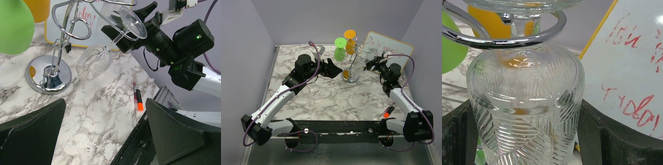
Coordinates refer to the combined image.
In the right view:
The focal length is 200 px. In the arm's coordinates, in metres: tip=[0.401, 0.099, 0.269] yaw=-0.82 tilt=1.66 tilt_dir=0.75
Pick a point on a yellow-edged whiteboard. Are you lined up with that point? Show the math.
Yellow-edged whiteboard: pixel (646, 70)
Going straight down, the gripper lands at: (527, 103)
Gap right in the picture: about 0.168 m
Gap up in the picture: about 0.124 m
Picture right, in the arm's axes = (cos(yaw), sin(yaw)) = (cos(-0.82), sin(-0.82)) = (0.682, -0.731)
Picture up, in the arm's axes = (-sin(yaw), cos(yaw)) = (0.731, 0.682)
Move = gap right * picture right + gap up * picture up = 0.168 * (0.682, -0.731) + 0.124 * (0.731, 0.682) = (0.205, -0.038) m
Target = tip + move = (0.401, 0.099) + (0.205, -0.038) = (0.606, 0.061) m
Distance to move = sqrt(0.205^2 + (-0.038)^2) = 0.208 m
Lined up (within 0.02 m)? 0.208 >= 0.02, so no
